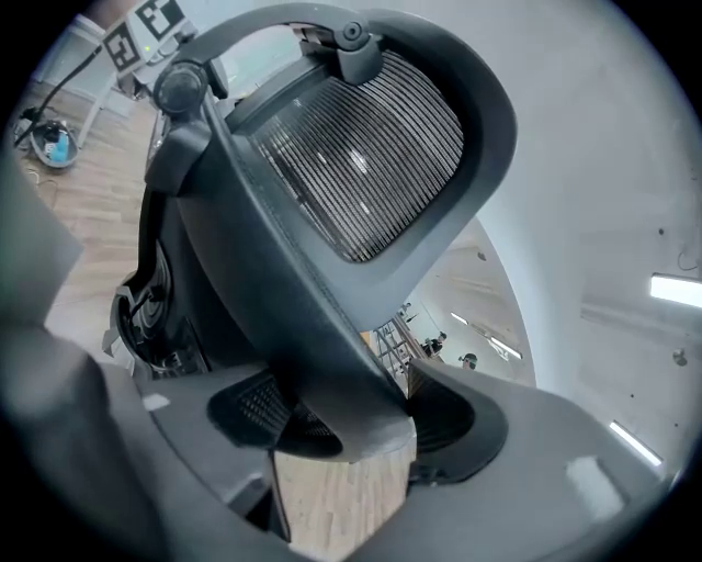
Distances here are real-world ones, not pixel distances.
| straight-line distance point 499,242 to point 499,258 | 0.16 metres |
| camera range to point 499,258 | 1.28 metres |
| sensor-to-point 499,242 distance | 1.27 metres |
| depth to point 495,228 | 1.26 metres |
